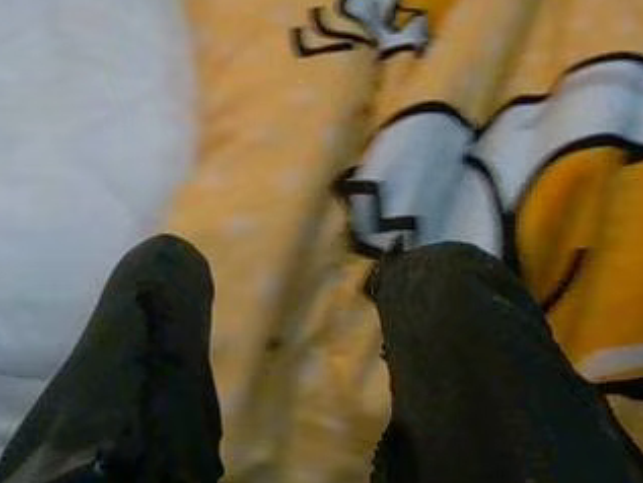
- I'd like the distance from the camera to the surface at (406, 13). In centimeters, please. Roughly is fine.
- about 43 cm
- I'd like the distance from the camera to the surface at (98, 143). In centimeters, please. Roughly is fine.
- about 42 cm
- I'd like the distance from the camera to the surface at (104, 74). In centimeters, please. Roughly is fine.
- about 46 cm
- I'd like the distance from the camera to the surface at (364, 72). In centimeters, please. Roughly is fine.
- about 38 cm
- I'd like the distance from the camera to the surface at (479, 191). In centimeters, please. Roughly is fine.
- about 36 cm
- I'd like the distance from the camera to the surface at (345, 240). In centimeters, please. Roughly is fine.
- about 33 cm
